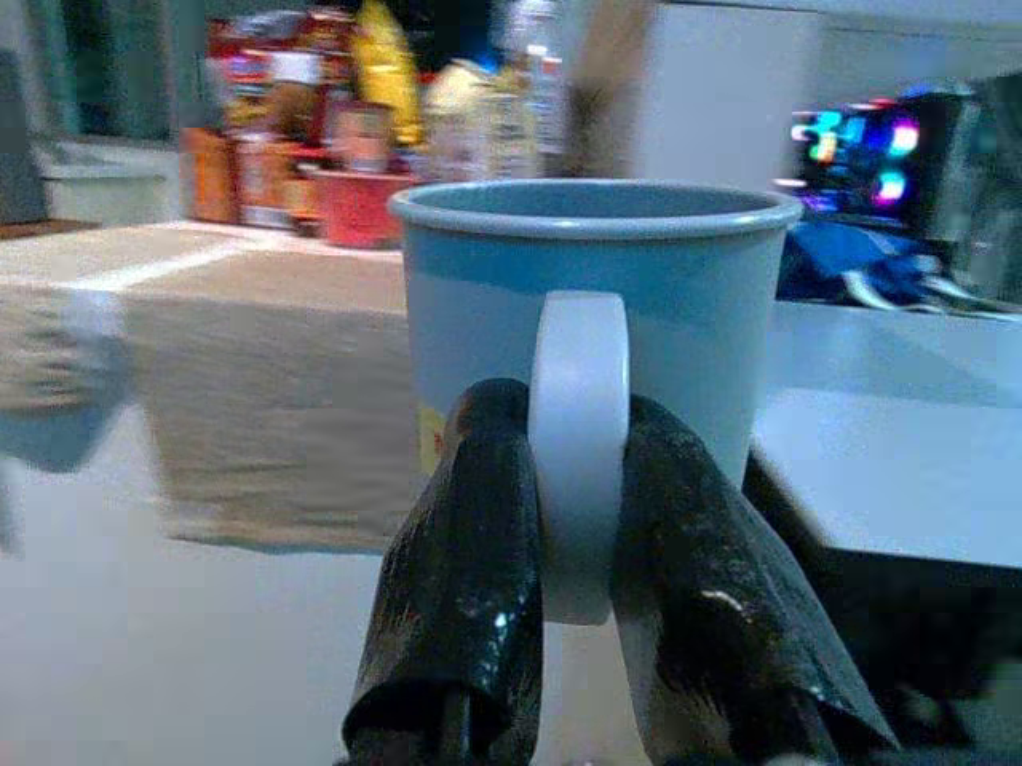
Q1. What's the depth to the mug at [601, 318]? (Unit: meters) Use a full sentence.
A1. From the lens, the mug at [601, 318] is about 0.089 meters away.

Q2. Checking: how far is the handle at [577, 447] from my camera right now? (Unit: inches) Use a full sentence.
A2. From the lens, the handle at [577, 447] is about 3.0 inches away.

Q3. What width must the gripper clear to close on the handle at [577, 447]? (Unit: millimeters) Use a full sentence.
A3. From the image, the width of the handle at [577, 447] is estimated at 10 millimeters.

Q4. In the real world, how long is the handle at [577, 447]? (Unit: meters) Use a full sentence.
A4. Measured along its longest side, the handle at [577, 447] is about 0.046 meters.

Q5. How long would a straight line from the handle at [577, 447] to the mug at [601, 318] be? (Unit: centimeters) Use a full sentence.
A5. The segment joining the handle at [577, 447] and the mug at [601, 318] has a length of 2.2 centimeters.

